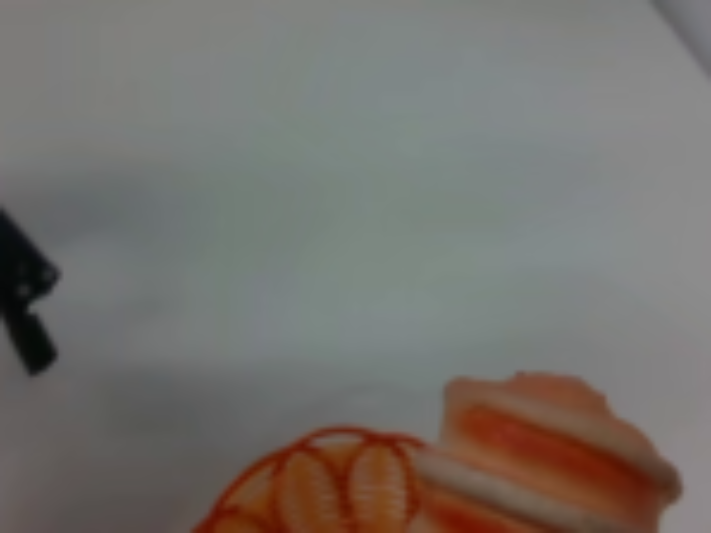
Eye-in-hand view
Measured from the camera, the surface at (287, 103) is 48 cm away.
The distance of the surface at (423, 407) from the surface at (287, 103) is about 22 cm.
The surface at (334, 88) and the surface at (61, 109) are 16 cm apart.
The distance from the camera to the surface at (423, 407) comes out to 36 cm.
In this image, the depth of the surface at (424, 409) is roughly 36 cm.
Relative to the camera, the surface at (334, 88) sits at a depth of 49 cm.
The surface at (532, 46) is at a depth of 53 cm.
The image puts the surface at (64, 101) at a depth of 47 cm.
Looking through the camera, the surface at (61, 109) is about 46 cm away.
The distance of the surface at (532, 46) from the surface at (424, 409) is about 29 cm.
